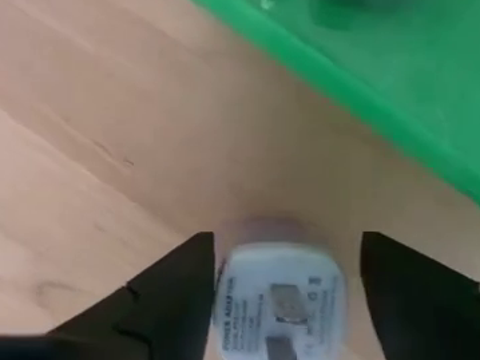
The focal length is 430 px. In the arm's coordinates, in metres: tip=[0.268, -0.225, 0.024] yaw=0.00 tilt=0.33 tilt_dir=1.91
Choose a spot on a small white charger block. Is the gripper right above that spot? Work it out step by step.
Small white charger block: at (280, 308)
Going straight down, the gripper lands at: (287, 248)
Error right in the picture: about -0.001 m
Error up in the picture: about -0.012 m
Picture right, in the arm's axes = (cos(yaw), sin(yaw)) = (cos(0.00), sin(0.00)) = (1.000, 0.000)
Picture up, in the arm's axes = (-sin(yaw), cos(yaw)) = (0.000, 1.000)
Move = error right * picture right + error up * picture up = -0.001 * (1.000, 0.000) + (-0.012) * (0.000, 1.000) = (-0.001, -0.012) m
New position = tip + move = (0.268, -0.225) + (-0.001, -0.012) = (0.267, -0.237) m
Distance to move = sqrt((-0.001)^2 + (-0.012)^2) = 0.012 m
Lined up (within 0.02 m)? 0.012 < 0.02, so yes
